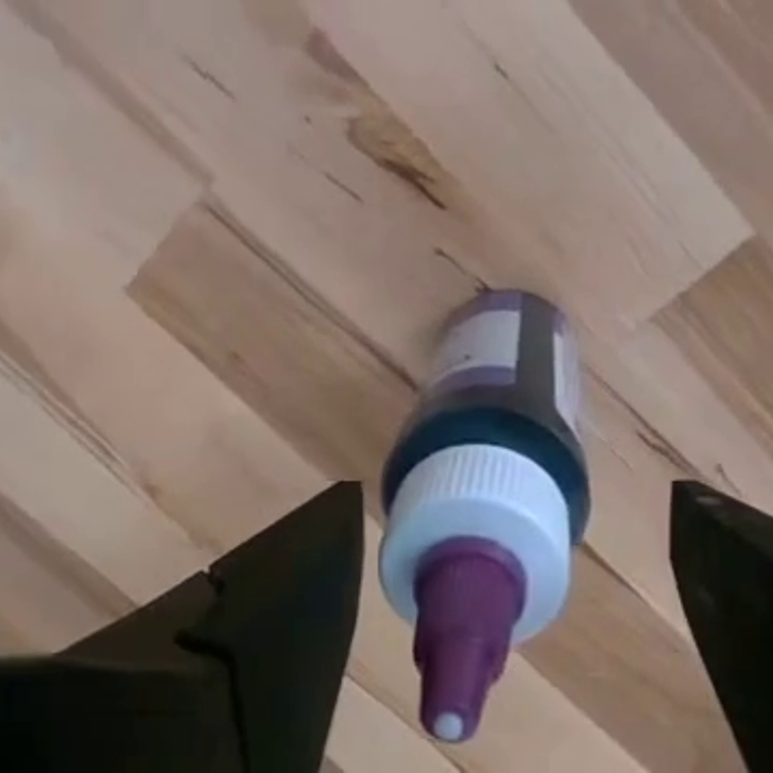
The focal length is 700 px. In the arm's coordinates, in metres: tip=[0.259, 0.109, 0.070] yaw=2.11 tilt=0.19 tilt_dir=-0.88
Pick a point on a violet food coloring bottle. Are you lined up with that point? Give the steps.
Violet food coloring bottle: at (492, 409)
Spot straight below the gripper: (524, 506)
Gap right in the image ≈ -0.006 m
Gap up in the image ≈ 0.016 m
Image right, in the arm's axes = (cos(yaw), sin(yaw)) = (cos(2.11), sin(2.11)) = (-0.513, 0.858)
Image up, in the arm's axes = (-sin(yaw), cos(yaw)) = (-0.858, -0.513)
Move = gap right · image right + gap up · image up = -0.006 · (-0.513, 0.858) + 0.016 · (-0.858, -0.513) = (-0.011, -0.013) m
Goal = tip + move = (0.259, 0.109) + (-0.011, -0.013) = (0.248, 0.096) m
Distance to move = √((-0.011)² + (-0.013)²) = 0.017 m
Lined up (within 0.02 m)? 0.017 < 0.02, so yes
